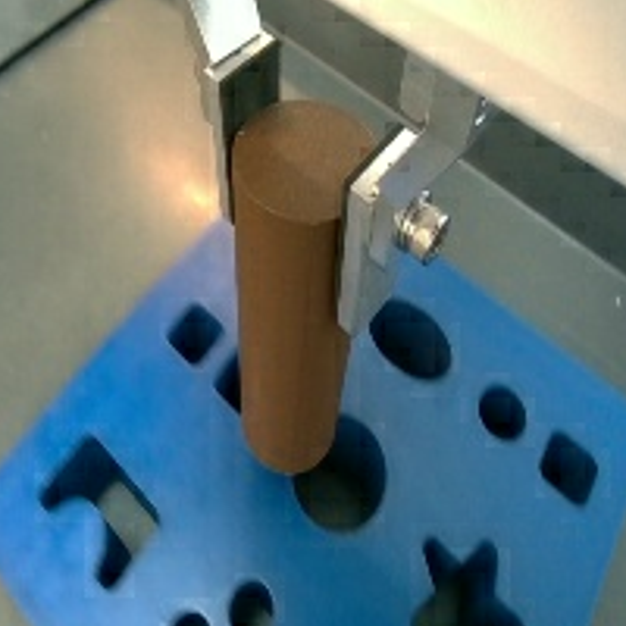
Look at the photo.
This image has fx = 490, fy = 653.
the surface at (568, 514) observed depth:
21.7cm
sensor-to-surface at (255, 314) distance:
14.2cm
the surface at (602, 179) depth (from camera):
32.2cm
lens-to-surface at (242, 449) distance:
22.0cm
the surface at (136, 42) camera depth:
42.4cm
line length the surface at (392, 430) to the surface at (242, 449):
7.0cm
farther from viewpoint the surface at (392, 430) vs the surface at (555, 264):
The surface at (555, 264)
